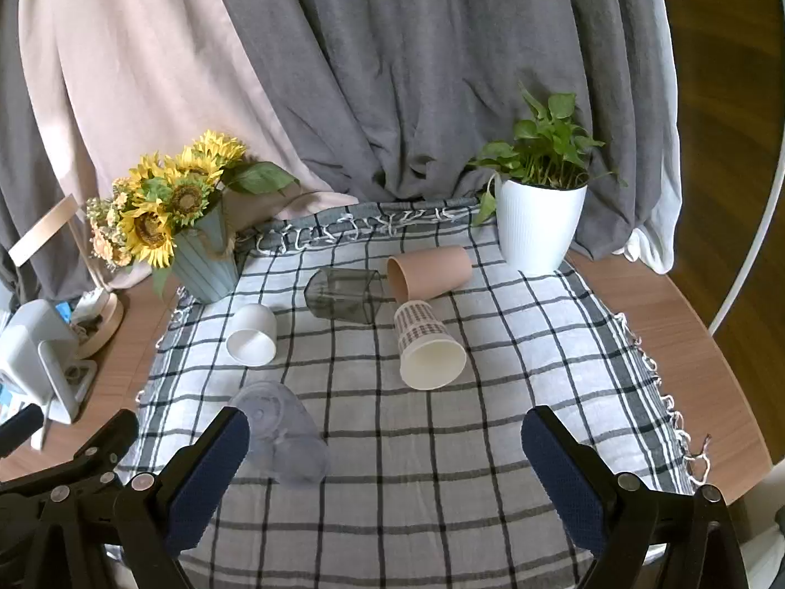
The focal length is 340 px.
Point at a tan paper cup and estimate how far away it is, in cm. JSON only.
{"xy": [424, 275], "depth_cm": 44.2}
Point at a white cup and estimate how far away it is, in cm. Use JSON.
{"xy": [255, 327], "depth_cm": 40.3}
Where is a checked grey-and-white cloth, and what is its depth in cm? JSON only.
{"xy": [430, 513], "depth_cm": 27.9}
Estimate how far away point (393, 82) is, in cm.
46.4
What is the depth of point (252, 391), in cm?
24.6
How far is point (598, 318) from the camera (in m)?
0.410
